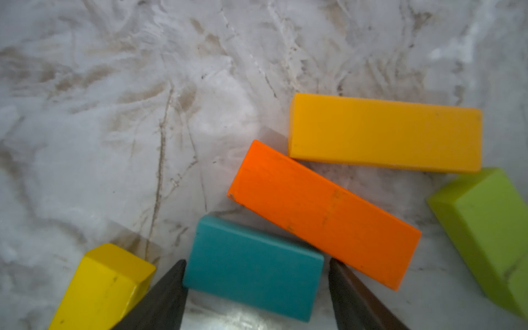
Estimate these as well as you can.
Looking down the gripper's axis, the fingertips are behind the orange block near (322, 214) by 5 mm.
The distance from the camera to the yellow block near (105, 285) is 83 mm.
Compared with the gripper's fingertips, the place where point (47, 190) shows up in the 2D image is higher.
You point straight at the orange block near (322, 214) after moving 29 mm to the right and 30 mm up.
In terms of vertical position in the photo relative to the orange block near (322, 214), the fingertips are further down.
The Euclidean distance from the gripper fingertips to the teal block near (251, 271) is 14 mm.
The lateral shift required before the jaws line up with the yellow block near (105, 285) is 70 mm to the left.
